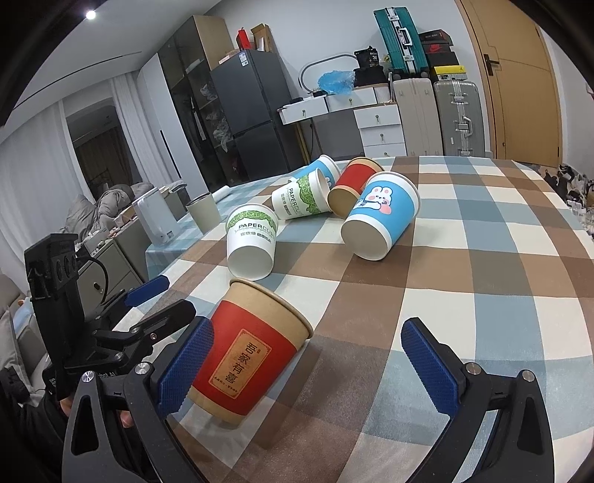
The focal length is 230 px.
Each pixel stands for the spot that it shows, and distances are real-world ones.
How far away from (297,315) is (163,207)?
3.167 ft

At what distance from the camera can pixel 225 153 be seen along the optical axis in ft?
8.63

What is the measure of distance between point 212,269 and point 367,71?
6.227ft

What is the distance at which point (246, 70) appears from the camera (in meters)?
1.60

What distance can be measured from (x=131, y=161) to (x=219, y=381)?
458.3 cm

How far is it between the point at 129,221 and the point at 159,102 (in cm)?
287.9

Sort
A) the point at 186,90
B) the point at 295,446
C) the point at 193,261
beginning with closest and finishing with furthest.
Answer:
the point at 295,446 → the point at 193,261 → the point at 186,90

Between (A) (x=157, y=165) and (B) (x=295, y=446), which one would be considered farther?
(A) (x=157, y=165)

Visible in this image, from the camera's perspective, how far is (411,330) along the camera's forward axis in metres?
0.10

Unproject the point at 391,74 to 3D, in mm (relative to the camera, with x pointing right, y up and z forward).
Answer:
(661, 1424, 1262)

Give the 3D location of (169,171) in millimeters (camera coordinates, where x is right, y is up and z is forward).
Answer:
(-2288, 1416, 3105)

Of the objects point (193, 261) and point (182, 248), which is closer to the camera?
point (193, 261)

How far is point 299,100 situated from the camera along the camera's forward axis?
1736 millimetres

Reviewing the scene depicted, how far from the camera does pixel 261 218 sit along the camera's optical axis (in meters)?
0.29

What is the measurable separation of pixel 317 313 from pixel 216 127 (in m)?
3.00

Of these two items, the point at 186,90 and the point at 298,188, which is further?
the point at 186,90

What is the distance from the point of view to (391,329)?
0.17 metres

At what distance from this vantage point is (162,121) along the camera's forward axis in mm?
2570

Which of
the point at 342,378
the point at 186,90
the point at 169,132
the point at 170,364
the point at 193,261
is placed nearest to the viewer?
the point at 170,364

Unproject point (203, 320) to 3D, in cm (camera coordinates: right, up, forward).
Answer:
(-5.2, -3.2, 10.3)

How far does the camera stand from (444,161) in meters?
0.46

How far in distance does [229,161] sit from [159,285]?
291.3cm

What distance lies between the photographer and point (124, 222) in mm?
927
